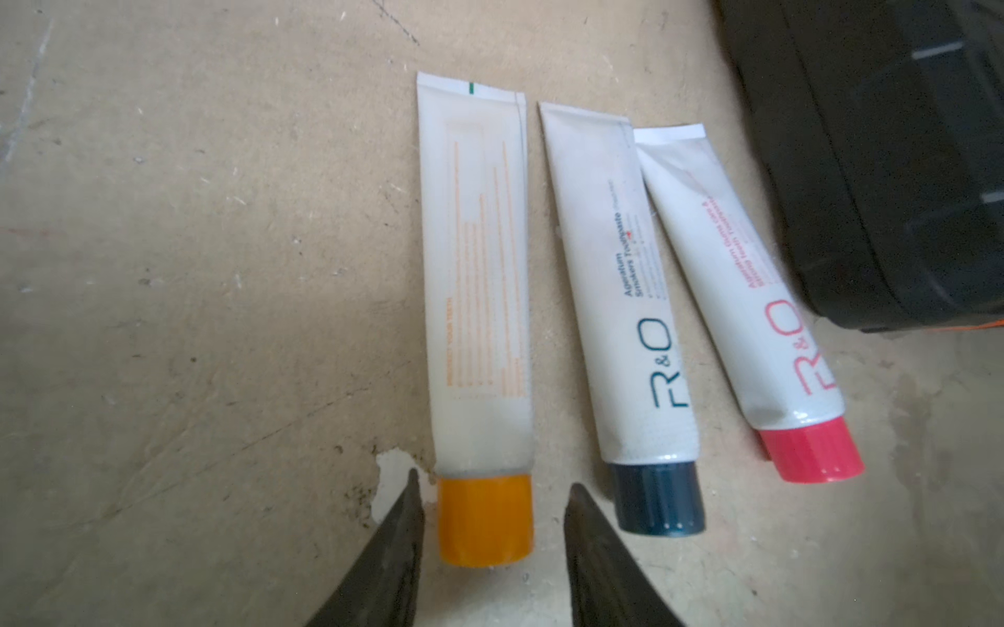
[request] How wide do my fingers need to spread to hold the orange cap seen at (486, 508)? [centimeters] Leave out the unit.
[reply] 2.5
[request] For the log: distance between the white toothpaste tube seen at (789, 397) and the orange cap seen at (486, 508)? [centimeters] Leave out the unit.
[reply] 12.1
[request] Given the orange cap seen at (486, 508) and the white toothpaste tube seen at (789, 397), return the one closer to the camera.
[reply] orange cap
